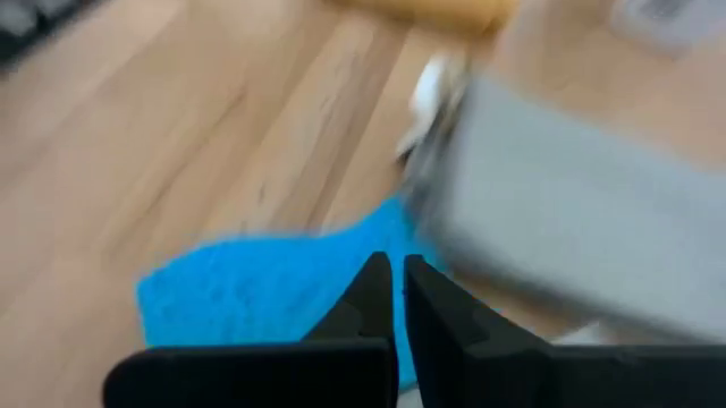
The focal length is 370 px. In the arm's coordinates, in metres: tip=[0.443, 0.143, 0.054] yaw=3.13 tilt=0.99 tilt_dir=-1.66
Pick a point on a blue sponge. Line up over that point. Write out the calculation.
Blue sponge: pixel (251, 289)
Where the gripper would land: (380, 317)
Gap right in the image ≈ -0.050 m
Gap up in the image ≈ 0.007 m
Image right, in the arm's axes = (cos(yaw), sin(yaw)) = (cos(3.13), sin(3.13)) = (-1.000, 0.012)
Image up, in the arm's axes = (-sin(yaw), cos(yaw)) = (-0.012, -1.000)
Move = gap right × image right + gap up × image up = -0.050 × (-1.000, 0.012) + 0.007 × (-0.012, -1.000) = (0.050, -0.008) m
Goal = tip + move = (0.443, 0.143) + (0.050, -0.008) = (0.493, 0.135) m
Distance to move = √(0.050² + (-0.008)²) = 0.051 m
Lined up already (within 0.02 m)? 0.051 ≥ 0.02, so no
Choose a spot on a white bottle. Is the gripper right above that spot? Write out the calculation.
White bottle: pixel (669, 24)
Where the gripper would land: (380, 317)
Gap right in the image ≈ 0.213 m
Gap up in the image ≈ 0.214 m
Image right, in the arm's axes = (cos(yaw), sin(yaw)) = (cos(3.13), sin(3.13)) = (-1.000, 0.012)
Image up, in the arm's axes = (-sin(yaw), cos(yaw)) = (-0.012, -1.000)
Move = gap right × image right + gap up × image up = 0.213 × (-1.000, 0.012) + 0.214 × (-0.012, -1.000) = (-0.216, -0.211) m
Goal = tip + move = (0.443, 0.143) + (-0.216, -0.211) = (0.227, -0.068) m
Distance to move = √((-0.216)² + (-0.211)²) = 0.302 m
Lined up (within 0.02 m)? 0.302 ≥ 0.02, so no
